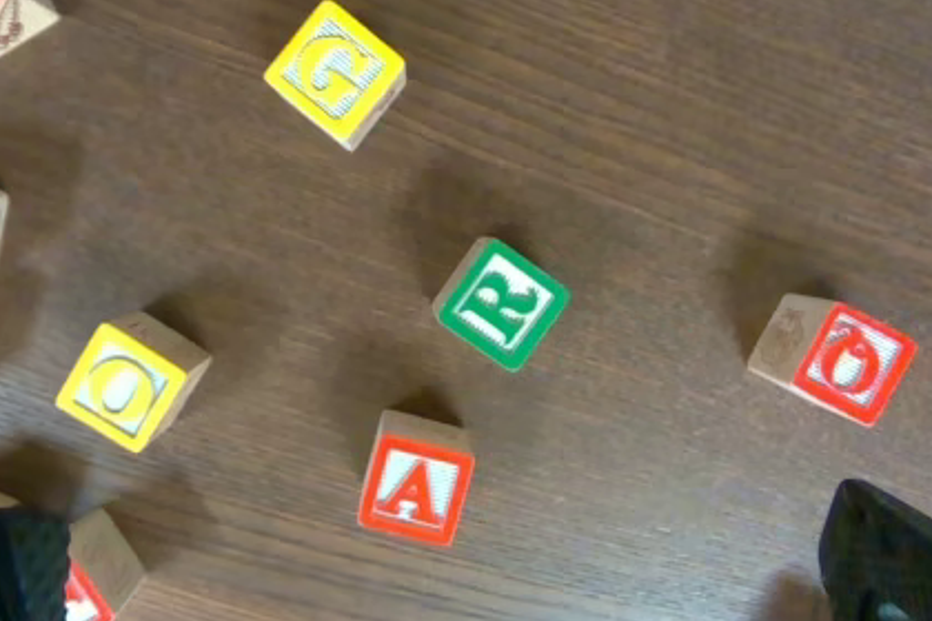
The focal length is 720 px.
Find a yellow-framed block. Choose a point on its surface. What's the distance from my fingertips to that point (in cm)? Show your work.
Where the fingertips would meet: at (414, 540), depth: about 9.5 cm
Yellow-framed block: at (138, 371), depth: about 21.8 cm
Forward = object depth - fingertip depth = 21.8 - 9.5 = 12.3 cm
Right of the fingertips: about -8.5 cm
Down from the fingertips: about -0.8 cm
Distance = sqrt(forward^2 + right^2 + down^2) = sqrt(12.3^2 + (-8.5)^2 + (-0.8)^2) = 15.0 cm
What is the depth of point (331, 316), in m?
0.248
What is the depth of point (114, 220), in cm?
24.5
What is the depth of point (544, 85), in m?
0.244
